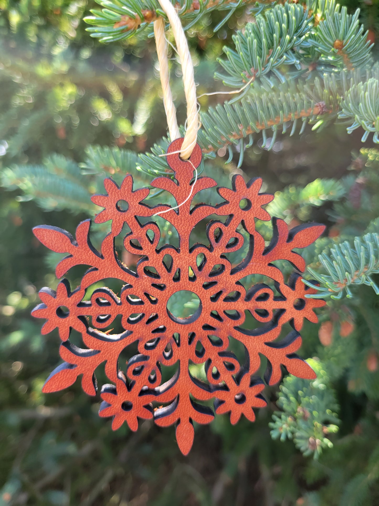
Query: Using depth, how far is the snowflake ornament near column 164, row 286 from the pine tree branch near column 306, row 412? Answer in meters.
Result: Straight line: 0.07 m.
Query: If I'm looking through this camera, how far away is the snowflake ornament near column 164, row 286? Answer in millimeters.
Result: The depth is 144 mm.
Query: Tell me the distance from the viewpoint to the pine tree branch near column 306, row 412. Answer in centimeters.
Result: Somewhere near 16 cm.
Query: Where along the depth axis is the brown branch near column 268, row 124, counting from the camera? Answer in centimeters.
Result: About 15 cm from the camera.
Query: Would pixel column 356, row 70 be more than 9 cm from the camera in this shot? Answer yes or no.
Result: Yes.
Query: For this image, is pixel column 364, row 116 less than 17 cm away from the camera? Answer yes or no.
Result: Yes.
